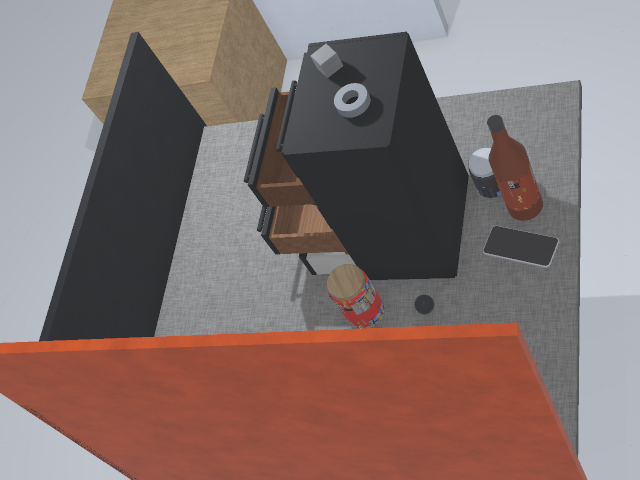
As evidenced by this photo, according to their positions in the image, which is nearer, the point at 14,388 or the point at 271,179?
the point at 14,388

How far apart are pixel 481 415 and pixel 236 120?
6.977 ft

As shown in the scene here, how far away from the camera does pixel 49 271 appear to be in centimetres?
393.3

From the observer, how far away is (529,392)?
5.144 feet

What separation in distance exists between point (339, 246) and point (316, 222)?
0.353 ft

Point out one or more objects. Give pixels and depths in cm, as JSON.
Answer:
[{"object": "block", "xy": [326, 60], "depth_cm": 190.9}, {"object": "bottle", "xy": [513, 173], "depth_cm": 204.5}]

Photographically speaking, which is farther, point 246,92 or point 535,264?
point 246,92

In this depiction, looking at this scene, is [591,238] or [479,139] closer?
[479,139]

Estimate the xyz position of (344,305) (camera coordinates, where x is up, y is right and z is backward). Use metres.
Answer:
(-0.134, 0.050, -2.097)

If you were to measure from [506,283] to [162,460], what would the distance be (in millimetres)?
800

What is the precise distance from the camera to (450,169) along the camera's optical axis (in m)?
2.159

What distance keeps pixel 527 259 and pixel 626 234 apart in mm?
1138

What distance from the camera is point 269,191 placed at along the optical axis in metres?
2.023

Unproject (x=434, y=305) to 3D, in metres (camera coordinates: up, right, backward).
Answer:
(-0.136, 0.238, -2.136)

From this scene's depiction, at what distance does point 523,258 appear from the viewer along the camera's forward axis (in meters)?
2.129

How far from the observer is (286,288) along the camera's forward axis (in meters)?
2.316

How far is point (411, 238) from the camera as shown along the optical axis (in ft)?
6.759

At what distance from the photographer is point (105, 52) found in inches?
145.67
